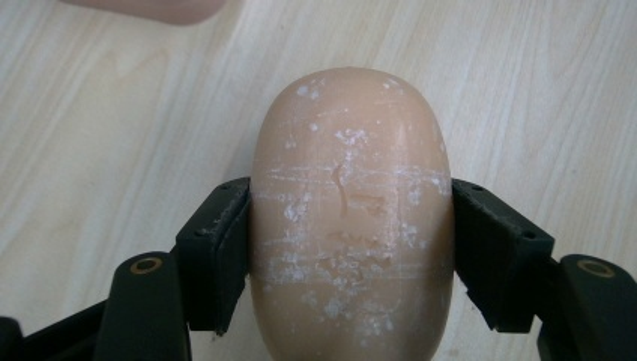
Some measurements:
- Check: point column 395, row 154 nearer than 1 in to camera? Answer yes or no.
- No.
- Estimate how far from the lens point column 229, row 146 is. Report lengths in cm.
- It's roughly 13.9 cm from the lens.
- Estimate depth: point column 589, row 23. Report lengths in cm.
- Around 15.1 cm.
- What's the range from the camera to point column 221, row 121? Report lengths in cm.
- Close to 14.0 cm.
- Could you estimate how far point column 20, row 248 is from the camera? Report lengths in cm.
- The depth is 13.2 cm.
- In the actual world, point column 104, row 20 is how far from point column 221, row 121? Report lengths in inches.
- Close to 2.8 in.
